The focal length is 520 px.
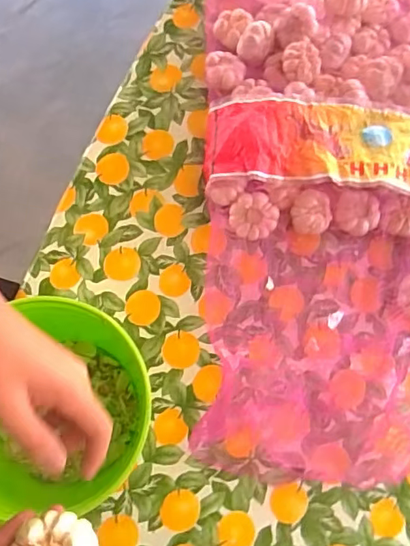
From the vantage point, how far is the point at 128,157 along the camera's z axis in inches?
29.08

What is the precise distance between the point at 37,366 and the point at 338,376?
1.386 ft

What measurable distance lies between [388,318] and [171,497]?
359 mm

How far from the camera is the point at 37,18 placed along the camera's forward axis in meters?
1.66

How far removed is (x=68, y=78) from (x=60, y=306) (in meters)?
1.29

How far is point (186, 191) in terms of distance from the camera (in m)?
0.73

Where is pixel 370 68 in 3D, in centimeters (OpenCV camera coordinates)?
(22.1, -27.4, 72.9)

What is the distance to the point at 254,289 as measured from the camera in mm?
691

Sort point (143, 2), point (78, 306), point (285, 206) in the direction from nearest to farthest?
point (78, 306), point (285, 206), point (143, 2)

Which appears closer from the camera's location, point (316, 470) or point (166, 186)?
point (316, 470)

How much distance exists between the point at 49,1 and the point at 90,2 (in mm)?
140

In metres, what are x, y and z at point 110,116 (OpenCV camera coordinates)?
(-0.139, -0.225, 0.752)

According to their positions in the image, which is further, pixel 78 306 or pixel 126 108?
pixel 126 108

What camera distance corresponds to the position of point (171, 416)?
0.64 meters

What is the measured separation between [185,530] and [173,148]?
50.6cm

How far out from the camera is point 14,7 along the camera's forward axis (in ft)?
5.44

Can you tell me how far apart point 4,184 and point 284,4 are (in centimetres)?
102.7

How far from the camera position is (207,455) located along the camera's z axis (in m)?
0.63

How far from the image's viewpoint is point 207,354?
0.67 metres

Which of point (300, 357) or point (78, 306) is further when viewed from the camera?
point (300, 357)

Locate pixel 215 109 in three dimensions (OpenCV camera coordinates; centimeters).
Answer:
(1.3, -22.1, 71.9)

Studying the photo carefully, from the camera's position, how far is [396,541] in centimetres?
62.4

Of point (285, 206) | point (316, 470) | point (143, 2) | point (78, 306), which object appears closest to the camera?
point (78, 306)
